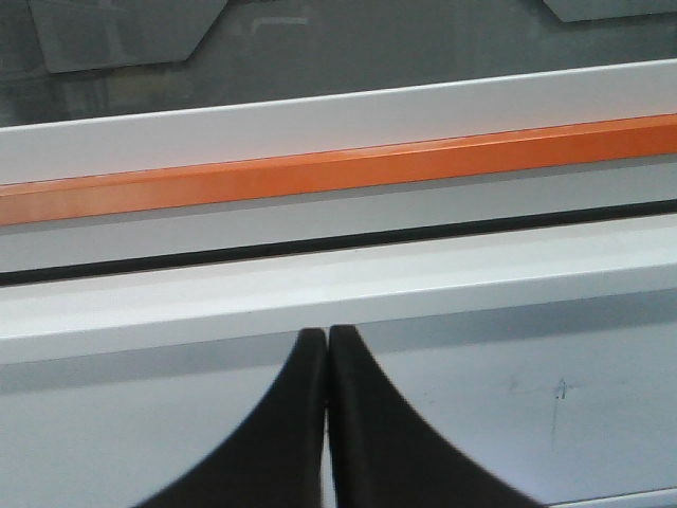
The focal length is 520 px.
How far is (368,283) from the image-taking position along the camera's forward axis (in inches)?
13.53

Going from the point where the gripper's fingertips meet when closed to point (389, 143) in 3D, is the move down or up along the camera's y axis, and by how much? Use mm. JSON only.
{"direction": "up", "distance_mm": 92}

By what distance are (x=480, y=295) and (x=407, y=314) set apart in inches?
1.91

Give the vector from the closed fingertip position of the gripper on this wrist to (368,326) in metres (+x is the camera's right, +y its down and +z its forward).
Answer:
(0.028, 0.033, 0.229)

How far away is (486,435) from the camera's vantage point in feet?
1.265

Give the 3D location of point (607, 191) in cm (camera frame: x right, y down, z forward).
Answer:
(20.1, -3.0, 37.6)

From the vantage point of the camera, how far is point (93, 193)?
0.339 m

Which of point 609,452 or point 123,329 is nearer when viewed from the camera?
point 123,329

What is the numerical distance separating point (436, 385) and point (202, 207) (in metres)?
0.206

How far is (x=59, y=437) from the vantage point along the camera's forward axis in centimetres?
37.2

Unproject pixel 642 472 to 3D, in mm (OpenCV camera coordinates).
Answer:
(243, 184, 404)

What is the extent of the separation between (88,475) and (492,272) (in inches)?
12.85

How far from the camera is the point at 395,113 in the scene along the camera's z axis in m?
0.349

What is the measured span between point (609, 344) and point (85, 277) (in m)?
0.375

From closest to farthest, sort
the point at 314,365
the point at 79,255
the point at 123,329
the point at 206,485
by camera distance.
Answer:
the point at 206,485
the point at 314,365
the point at 123,329
the point at 79,255

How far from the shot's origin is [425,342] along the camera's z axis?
1.173 ft

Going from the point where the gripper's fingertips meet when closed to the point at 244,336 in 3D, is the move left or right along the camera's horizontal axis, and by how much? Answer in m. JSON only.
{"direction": "left", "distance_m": 0.053}

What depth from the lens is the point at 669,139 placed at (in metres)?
0.346

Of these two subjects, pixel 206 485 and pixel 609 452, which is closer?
pixel 206 485

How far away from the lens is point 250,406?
366 millimetres

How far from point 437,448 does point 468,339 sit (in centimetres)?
30.2

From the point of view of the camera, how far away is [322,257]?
0.372 meters

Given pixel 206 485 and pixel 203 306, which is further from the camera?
pixel 203 306

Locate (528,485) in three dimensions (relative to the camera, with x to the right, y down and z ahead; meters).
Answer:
(0.154, 0.193, 0.403)

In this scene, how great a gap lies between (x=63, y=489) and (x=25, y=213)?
0.211 m

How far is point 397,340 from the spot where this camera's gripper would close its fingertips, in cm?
24.4

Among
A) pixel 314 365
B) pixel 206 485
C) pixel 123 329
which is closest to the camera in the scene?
pixel 206 485
